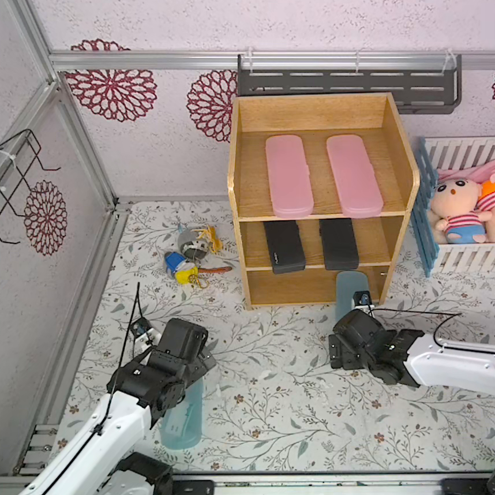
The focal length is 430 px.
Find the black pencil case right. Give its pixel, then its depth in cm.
(341, 231), 92.5 cm
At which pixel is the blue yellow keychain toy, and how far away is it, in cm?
(186, 272), 103.4 cm
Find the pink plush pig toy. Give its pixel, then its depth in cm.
(454, 196), 103.0 cm
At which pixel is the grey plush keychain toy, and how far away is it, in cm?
(192, 248), 105.2 cm
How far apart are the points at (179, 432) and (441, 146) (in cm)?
89.4
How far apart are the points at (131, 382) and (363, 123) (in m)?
0.665
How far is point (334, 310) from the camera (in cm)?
99.3
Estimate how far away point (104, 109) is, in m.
1.064
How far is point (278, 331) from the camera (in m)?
0.977
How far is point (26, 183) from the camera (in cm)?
84.2
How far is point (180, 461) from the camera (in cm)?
80.4
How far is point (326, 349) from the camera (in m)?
0.945
